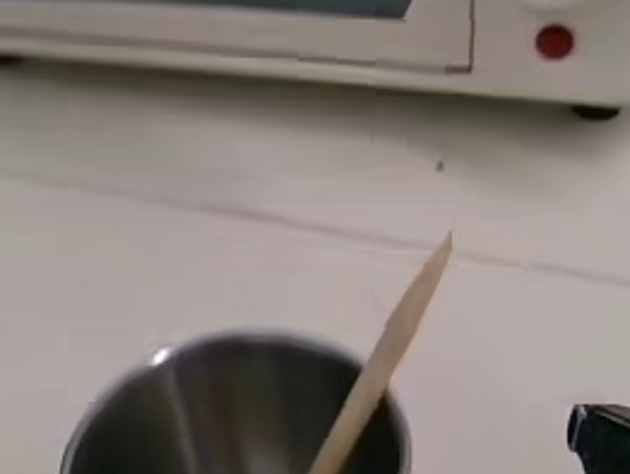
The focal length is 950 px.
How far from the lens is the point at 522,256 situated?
1.051 feet

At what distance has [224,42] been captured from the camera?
383mm

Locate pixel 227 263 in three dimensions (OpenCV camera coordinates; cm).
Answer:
(-3.1, 1.0, 34.1)

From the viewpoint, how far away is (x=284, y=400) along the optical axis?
188mm

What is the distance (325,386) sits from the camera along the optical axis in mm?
182

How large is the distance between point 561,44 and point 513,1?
0.021 metres

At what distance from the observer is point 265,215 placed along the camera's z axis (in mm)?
360

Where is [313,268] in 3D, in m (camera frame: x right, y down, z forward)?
(-0.001, 0.011, 0.331)

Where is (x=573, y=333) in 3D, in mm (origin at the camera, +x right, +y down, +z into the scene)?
(76, 29, 290)

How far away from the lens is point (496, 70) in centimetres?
34.5

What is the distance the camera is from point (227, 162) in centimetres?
39.2

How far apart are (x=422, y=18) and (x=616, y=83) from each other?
0.069 metres

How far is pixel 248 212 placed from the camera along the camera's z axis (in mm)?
363

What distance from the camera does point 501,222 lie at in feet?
1.102
